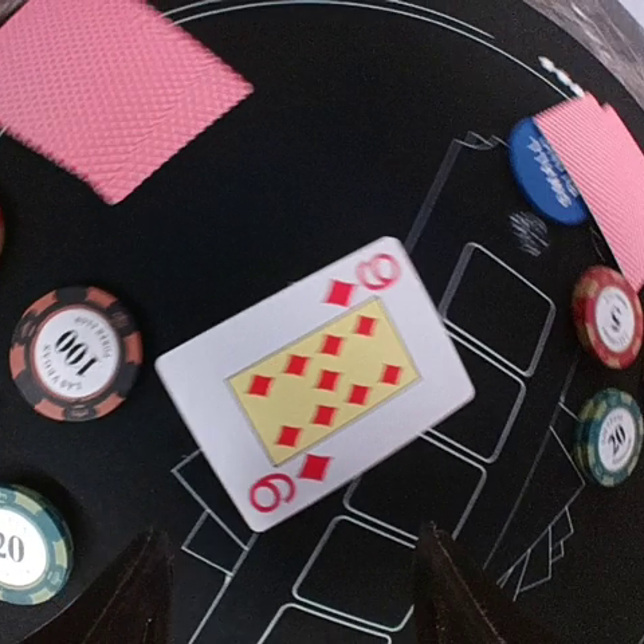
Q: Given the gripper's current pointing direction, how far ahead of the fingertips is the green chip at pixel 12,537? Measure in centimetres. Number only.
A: 0.9
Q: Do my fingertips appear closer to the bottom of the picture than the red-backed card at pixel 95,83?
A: yes
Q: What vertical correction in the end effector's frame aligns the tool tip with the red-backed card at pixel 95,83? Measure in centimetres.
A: up by 10.4
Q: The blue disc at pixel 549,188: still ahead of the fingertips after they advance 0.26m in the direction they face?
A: no
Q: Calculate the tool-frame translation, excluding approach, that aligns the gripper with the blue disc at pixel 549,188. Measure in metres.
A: right by 0.106 and up by 0.067
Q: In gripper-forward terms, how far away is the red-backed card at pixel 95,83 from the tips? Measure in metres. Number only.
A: 0.099
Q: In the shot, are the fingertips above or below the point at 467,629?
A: above
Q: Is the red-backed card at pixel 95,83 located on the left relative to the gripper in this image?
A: yes
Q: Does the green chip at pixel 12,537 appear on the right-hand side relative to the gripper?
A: no
